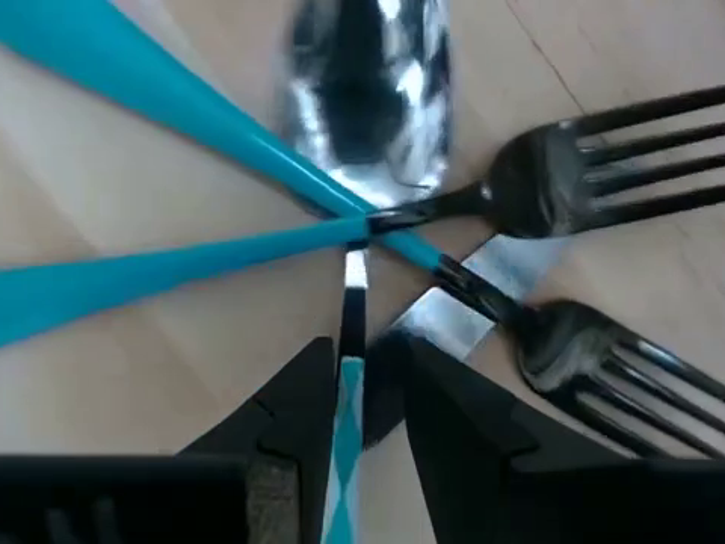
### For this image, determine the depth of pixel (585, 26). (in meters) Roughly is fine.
0.11 meters

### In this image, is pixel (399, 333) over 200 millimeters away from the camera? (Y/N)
N

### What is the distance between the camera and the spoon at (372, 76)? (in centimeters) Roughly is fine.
10 centimeters

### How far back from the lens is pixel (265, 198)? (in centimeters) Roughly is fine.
10 centimeters

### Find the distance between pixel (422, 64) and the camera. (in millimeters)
105 millimeters

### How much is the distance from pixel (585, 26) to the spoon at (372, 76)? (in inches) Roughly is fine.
2 inches

